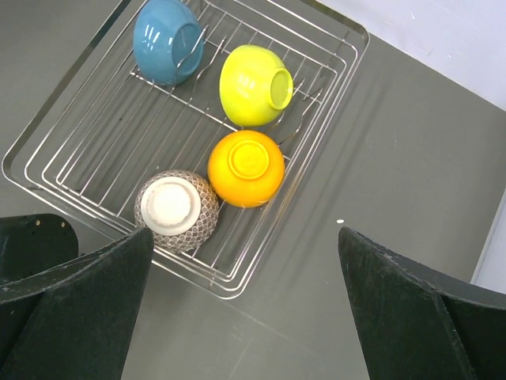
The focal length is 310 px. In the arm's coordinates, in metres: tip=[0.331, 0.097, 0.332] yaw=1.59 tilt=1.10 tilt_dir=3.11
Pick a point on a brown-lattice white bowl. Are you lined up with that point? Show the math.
Brown-lattice white bowl: pixel (176, 210)
Where the gripper would land if it went straight down: (223, 254)
Offset right in the image ≈ -0.060 m
Offset up in the image ≈ 0.049 m
Image right, in the arm's axes = (cos(yaw), sin(yaw)) = (cos(1.59), sin(1.59)) = (-0.019, 1.000)
Image up, in the arm's axes = (-sin(yaw), cos(yaw)) = (-1.000, -0.019)
Move = offset right * image right + offset up * image up = -0.060 * (-0.019, 1.000) + 0.049 * (-1.000, -0.019) = (-0.048, -0.061) m
New position = tip + move = (0.331, 0.097) + (-0.048, -0.061) = (0.283, 0.036) m
Distance to move = sqrt((-0.048)^2 + (-0.061)^2) = 0.078 m
Lined up (within 0.02 m)? 0.078 >= 0.02, so no
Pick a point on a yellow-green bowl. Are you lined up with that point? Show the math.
Yellow-green bowl: pixel (249, 83)
Where the gripper would land if it went straight down: (223, 254)
Offset right in the image ≈ 0.023 m
Offset up in the image ≈ 0.209 m
Image right, in the arm's axes = (cos(yaw), sin(yaw)) = (cos(1.59), sin(1.59)) = (-0.019, 1.000)
Image up, in the arm's axes = (-sin(yaw), cos(yaw)) = (-1.000, -0.019)
Move = offset right * image right + offset up * image up = 0.023 * (-0.019, 1.000) + 0.209 * (-1.000, -0.019) = (-0.209, 0.019) m
New position = tip + move = (0.331, 0.097) + (-0.209, 0.019) = (0.122, 0.116) m
Distance to move = sqrt((-0.209)^2 + 0.019^2) = 0.210 m
Lined up (within 0.02 m)? 0.210 >= 0.02, so no
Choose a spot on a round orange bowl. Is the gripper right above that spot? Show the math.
Round orange bowl: pixel (247, 168)
Where the gripper would land if it went straight down: (223, 254)
Offset right in the image ≈ 0.025 m
Offset up in the image ≈ 0.108 m
Image right, in the arm's axes = (cos(yaw), sin(yaw)) = (cos(1.59), sin(1.59)) = (-0.019, 1.000)
Image up, in the arm's axes = (-sin(yaw), cos(yaw)) = (-1.000, -0.019)
Move = offset right * image right + offset up * image up = 0.025 * (-0.019, 1.000) + 0.108 * (-1.000, -0.019) = (-0.108, 0.023) m
New position = tip + move = (0.331, 0.097) + (-0.108, 0.023) = (0.223, 0.120) m
Distance to move = sqrt((-0.108)^2 + 0.023^2) = 0.110 m
Lined up (within 0.02 m)? 0.110 >= 0.02, so no
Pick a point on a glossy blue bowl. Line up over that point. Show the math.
Glossy blue bowl: pixel (166, 39)
Where the gripper would land if it went straight down: (223, 254)
Offset right in the image ≈ -0.085 m
Offset up in the image ≈ 0.267 m
Image right, in the arm's axes = (cos(yaw), sin(yaw)) = (cos(1.59), sin(1.59)) = (-0.019, 1.000)
Image up, in the arm's axes = (-sin(yaw), cos(yaw)) = (-1.000, -0.019)
Move = offset right * image right + offset up * image up = -0.085 * (-0.019, 1.000) + 0.267 * (-1.000, -0.019) = (-0.265, -0.090) m
New position = tip + move = (0.331, 0.097) + (-0.265, -0.090) = (0.066, 0.007) m
Distance to move = sqrt((-0.265)^2 + (-0.090)^2) = 0.280 m
Already lined up (within 0.02 m)? 0.280 >= 0.02, so no
